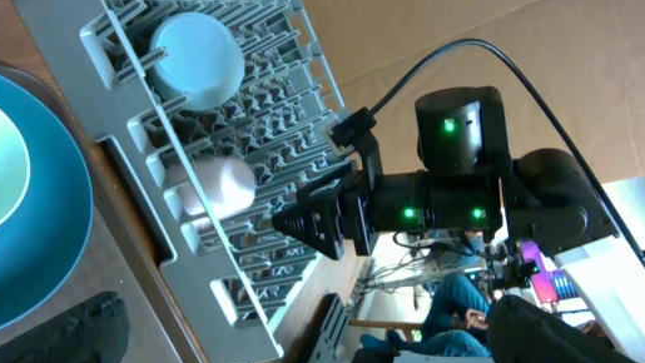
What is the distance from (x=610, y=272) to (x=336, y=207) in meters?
0.231

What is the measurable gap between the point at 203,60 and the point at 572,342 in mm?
458

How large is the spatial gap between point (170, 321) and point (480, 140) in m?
0.363

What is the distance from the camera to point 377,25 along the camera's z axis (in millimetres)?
893

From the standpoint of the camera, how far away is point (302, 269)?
64.7 centimetres

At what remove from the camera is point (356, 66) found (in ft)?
3.084

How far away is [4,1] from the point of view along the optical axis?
1.230 ft

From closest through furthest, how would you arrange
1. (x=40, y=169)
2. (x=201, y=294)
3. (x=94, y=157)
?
(x=40, y=169) < (x=94, y=157) < (x=201, y=294)

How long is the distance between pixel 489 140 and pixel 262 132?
1.387 feet

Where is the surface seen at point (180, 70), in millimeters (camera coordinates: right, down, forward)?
(-160, -126, 451)

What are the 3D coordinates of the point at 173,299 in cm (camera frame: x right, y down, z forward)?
(-17.1, 13.5, 46.1)

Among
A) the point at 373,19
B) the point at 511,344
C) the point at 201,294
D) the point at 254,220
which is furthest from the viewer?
the point at 373,19

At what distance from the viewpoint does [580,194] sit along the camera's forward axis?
316 millimetres

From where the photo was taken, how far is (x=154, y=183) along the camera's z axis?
0.409 meters

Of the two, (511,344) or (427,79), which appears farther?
(427,79)

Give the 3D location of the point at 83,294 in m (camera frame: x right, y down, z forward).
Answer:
(-0.222, 0.105, 0.369)

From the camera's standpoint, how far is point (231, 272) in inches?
16.75

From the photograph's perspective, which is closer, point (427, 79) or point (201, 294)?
point (201, 294)

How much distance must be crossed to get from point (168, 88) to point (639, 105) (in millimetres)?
855

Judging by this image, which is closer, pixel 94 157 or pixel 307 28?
pixel 94 157

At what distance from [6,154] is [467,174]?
36.9 cm

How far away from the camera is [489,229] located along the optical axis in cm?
35.2

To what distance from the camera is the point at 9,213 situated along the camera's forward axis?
291 mm
